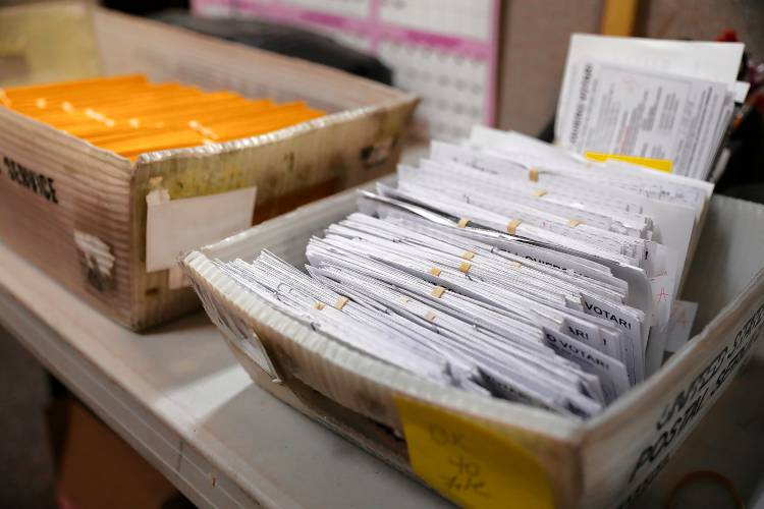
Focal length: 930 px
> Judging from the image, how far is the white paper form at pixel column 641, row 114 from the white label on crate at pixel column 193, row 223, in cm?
51.3
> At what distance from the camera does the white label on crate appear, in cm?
98.1
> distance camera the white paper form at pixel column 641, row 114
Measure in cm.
104.7
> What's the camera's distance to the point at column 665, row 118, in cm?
103.2
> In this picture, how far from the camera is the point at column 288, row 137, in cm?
102.7
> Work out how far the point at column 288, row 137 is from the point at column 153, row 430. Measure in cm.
34.5
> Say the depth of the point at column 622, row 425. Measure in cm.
68.9
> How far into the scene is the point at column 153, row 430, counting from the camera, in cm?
92.9
